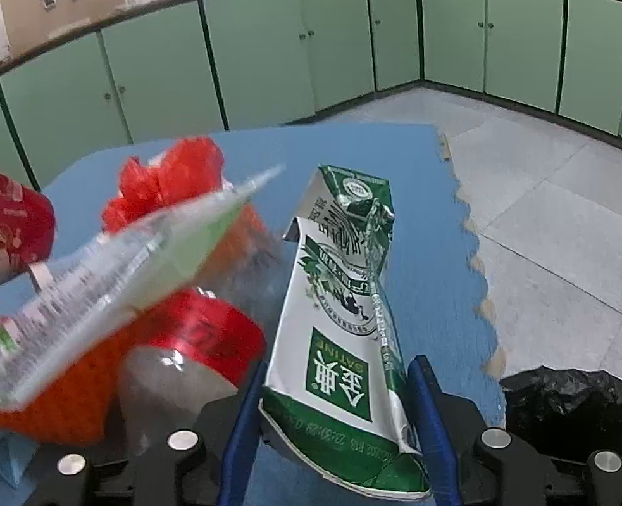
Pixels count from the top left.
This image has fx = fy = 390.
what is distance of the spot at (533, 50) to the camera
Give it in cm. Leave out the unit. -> 157.8
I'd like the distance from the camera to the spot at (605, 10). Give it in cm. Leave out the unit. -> 113.4
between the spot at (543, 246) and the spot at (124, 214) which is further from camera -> spot at (543, 246)
